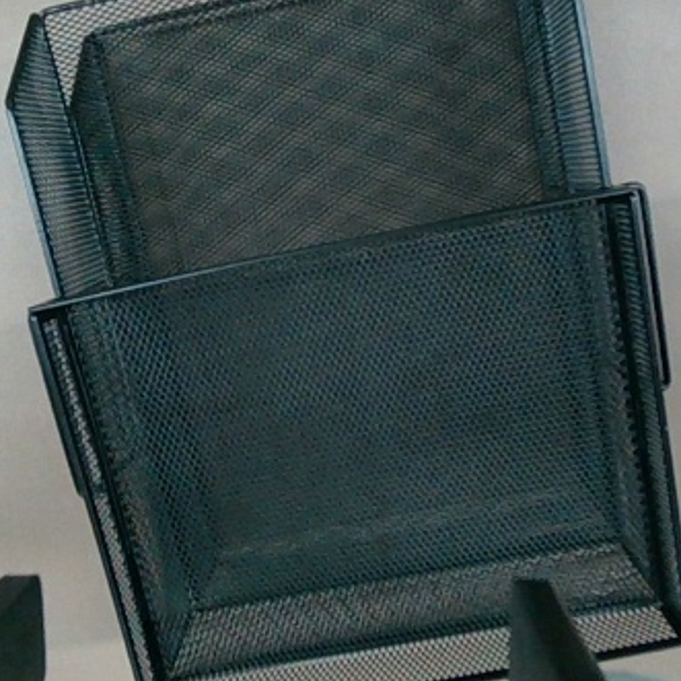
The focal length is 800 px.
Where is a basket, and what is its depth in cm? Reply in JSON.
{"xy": [328, 441], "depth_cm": 48.4}
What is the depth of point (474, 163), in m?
0.455
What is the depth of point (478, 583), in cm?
41.9
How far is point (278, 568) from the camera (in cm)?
48.3
